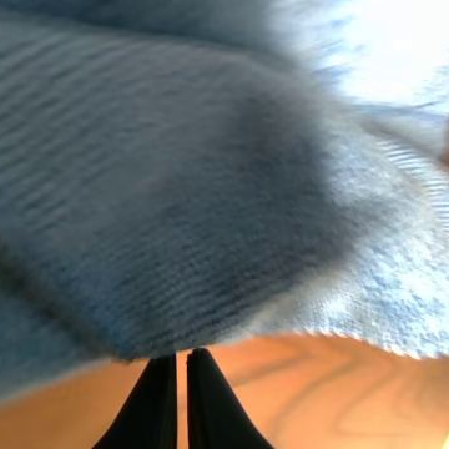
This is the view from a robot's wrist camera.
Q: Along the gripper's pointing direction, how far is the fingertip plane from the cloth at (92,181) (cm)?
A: 1.5 cm
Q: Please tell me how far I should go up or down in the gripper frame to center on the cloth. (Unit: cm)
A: up: 4.1 cm
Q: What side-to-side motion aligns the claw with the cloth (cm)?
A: left: 1.7 cm
